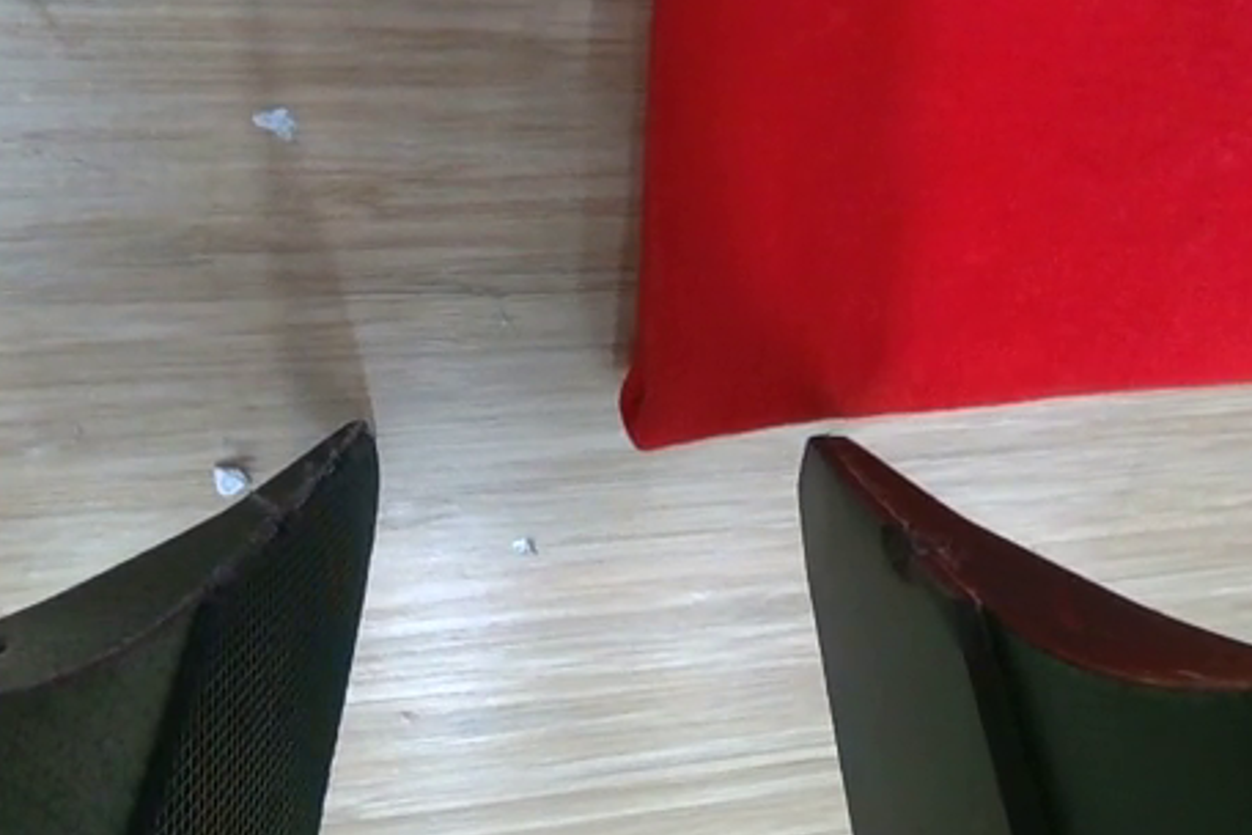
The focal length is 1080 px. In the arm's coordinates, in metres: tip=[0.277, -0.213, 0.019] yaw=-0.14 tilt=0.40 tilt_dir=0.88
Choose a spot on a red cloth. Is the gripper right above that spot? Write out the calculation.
Red cloth: at (1072, 72)
Going straight down, the gripper lands at: (583, 420)
Offset right in the image ~ 0.061 m
Offset up in the image ~ 0.051 m
Image right, in the arm's axes = (cos(yaw), sin(yaw)) = (cos(-0.14), sin(-0.14)) = (0.990, -0.140)
Image up, in the arm's axes = (-sin(yaw), cos(yaw)) = (0.140, 0.990)
Move = offset right * image right + offset up * image up = 0.061 * (0.990, -0.140) + 0.051 * (0.140, 0.990) = (0.068, 0.042) m
Target = tip + move = (0.277, -0.213) + (0.068, 0.042) = (0.345, -0.171) m
Distance to move = sqrt(0.068**2 + 0.042**2) = 0.080 m
Lined up (within 0.02 m)? 0.080 >= 0.02, so no
